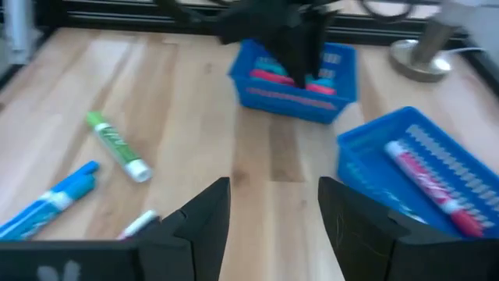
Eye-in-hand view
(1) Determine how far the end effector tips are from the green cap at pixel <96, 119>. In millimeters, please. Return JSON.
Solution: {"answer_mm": 276}
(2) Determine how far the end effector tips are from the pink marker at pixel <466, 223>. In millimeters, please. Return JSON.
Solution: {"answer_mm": 250}
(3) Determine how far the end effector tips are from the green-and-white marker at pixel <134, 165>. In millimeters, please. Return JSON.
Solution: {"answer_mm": 203}
